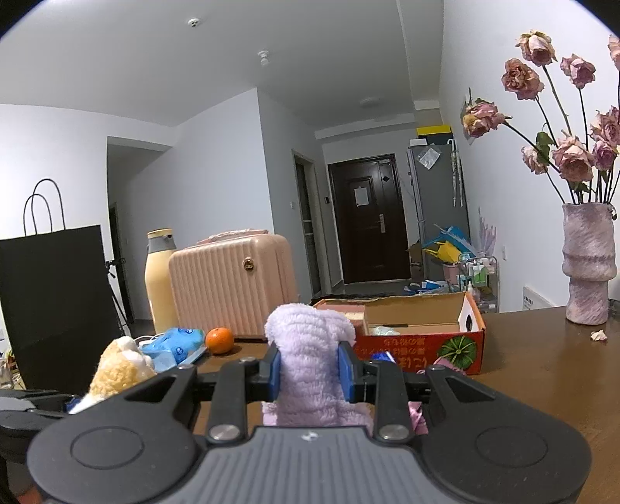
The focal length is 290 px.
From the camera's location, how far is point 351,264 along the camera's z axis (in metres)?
5.065

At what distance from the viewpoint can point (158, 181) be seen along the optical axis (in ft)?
11.007

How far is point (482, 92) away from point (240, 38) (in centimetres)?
193.4

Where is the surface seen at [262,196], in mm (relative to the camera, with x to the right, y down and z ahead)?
(-506, -873, 2904)

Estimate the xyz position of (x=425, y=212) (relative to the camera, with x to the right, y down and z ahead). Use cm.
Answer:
(120.8, -71.0, 282.0)

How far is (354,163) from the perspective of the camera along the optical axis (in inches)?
184.19

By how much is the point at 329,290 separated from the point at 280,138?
2.308 metres

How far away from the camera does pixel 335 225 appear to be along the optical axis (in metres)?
4.998

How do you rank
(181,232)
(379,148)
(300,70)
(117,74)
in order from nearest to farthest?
1. (117,74)
2. (300,70)
3. (181,232)
4. (379,148)

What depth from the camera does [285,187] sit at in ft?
10.735

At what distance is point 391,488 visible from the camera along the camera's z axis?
1.56 inches

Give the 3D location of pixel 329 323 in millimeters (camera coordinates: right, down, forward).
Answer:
(9, 21, 140)

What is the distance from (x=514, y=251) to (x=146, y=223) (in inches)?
164.31

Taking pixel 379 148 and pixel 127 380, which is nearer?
pixel 127 380

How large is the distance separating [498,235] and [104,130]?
3777 mm

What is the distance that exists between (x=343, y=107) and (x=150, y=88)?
8.585 ft

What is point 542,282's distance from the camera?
100.9cm

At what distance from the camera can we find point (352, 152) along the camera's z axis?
4629 mm

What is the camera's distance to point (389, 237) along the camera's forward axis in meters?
4.744

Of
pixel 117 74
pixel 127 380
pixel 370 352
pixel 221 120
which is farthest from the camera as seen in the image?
pixel 221 120

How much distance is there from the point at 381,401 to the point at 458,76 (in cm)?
255.5

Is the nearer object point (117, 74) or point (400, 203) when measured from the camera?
point (117, 74)

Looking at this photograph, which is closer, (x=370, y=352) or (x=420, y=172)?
(x=370, y=352)
